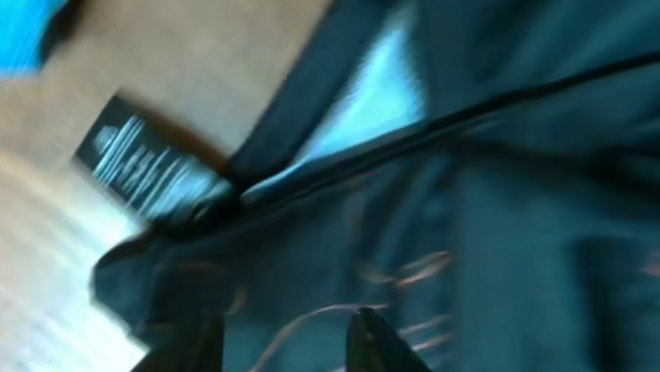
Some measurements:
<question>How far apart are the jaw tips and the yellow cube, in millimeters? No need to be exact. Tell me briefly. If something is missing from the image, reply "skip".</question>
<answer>skip</answer>
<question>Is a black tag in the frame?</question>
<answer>Yes.</answer>
